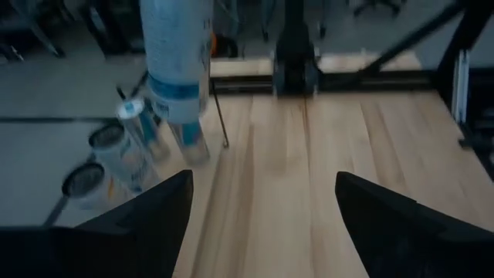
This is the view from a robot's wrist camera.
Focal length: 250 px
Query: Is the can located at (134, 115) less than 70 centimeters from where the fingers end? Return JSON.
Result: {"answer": true}
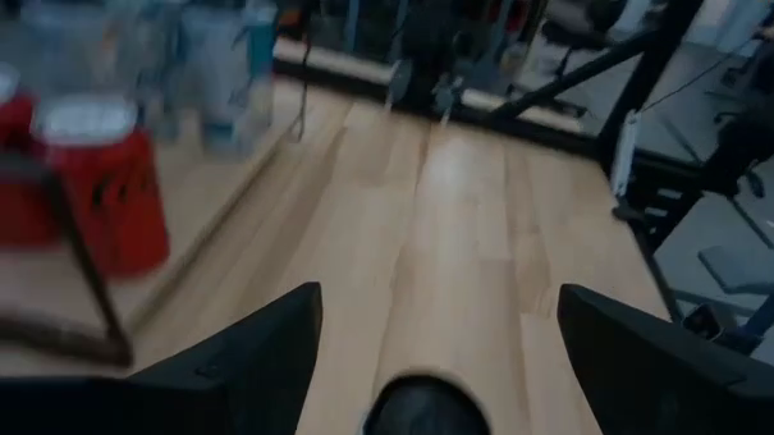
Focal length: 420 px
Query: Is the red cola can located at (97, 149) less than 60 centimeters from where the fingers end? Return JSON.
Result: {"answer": true}
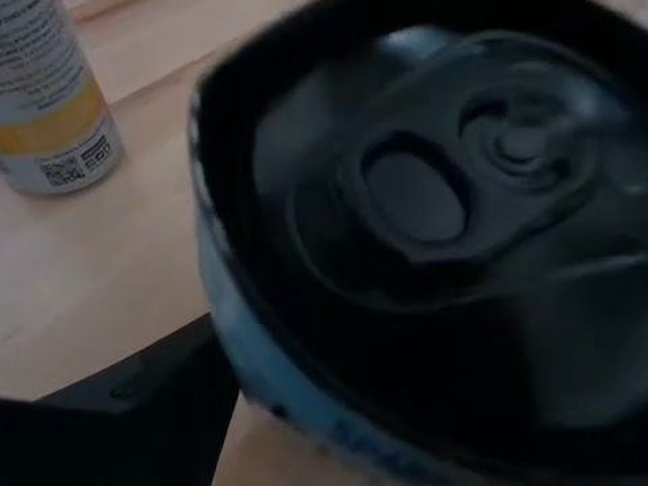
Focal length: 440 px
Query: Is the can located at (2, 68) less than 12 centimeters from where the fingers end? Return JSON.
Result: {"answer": false}
